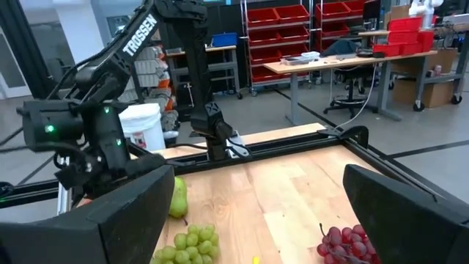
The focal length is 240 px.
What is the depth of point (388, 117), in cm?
286.2
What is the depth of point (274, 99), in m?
4.124
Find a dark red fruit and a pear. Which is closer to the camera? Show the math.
Dark red fruit: pixel (321, 248), depth ≈ 35.5 cm
Pear: pixel (178, 207), depth ≈ 47.4 cm
Comparison: 35.5 < 47.4
Closer to the camera: dark red fruit
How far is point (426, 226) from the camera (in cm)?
6.5
